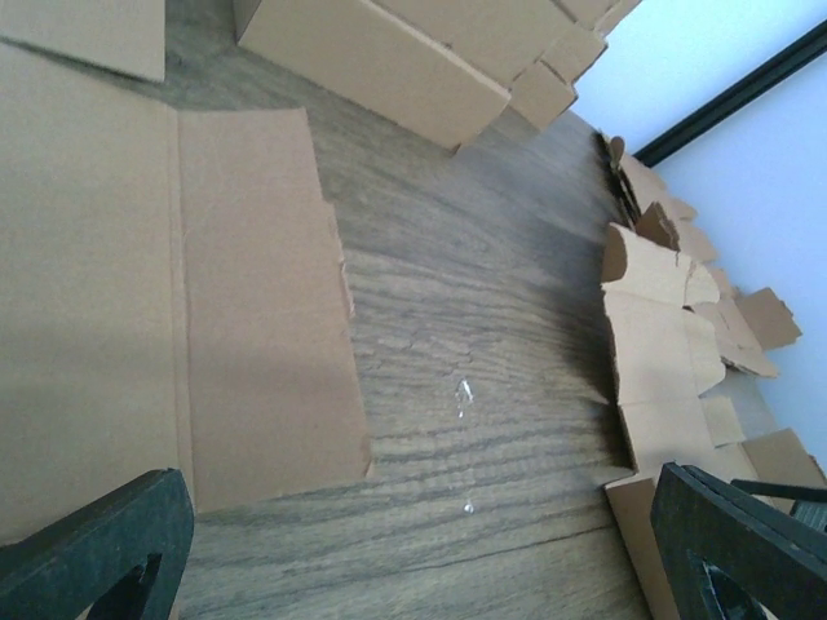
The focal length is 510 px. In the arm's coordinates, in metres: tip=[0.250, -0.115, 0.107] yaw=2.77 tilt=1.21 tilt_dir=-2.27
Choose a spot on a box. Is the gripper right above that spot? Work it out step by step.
Box: pixel (349, 45)
Where the gripper would land: (215, 577)
Gap right in the picture ~ -0.002 m
Gap up in the picture ~ 0.279 m
Picture right, in the arm's axes = (cos(yaw), sin(yaw)) = (cos(2.77), sin(2.77)) = (-0.932, 0.363)
Picture up, in the arm's axes = (-sin(yaw), cos(yaw)) = (-0.363, -0.932)
Move = gap right * picture right + gap up * picture up = -0.002 * (-0.932, 0.363) + 0.279 * (-0.363, -0.932) = (-0.099, -0.261) m
New position = tip + move = (0.250, -0.115) + (-0.099, -0.261) = (0.151, -0.376) m
Length of the move = sqrt((-0.099)**2 + (-0.261)**2) = 0.279 m
Lined up (within 0.02 m)? 0.279 >= 0.02, so no
